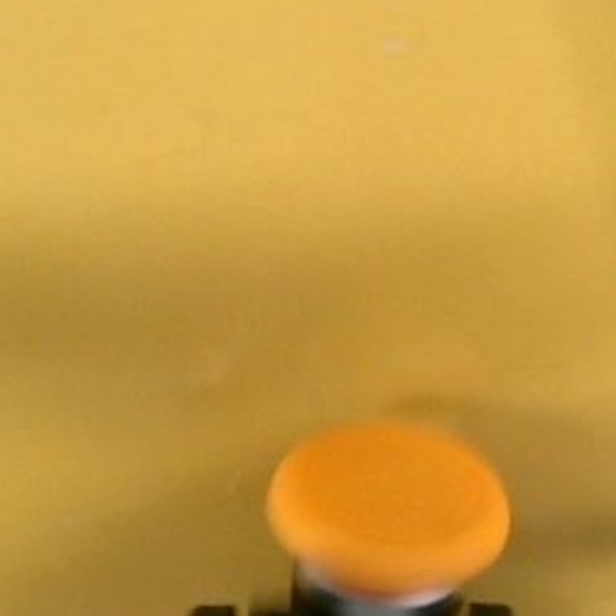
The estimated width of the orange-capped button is 3.7 cm.
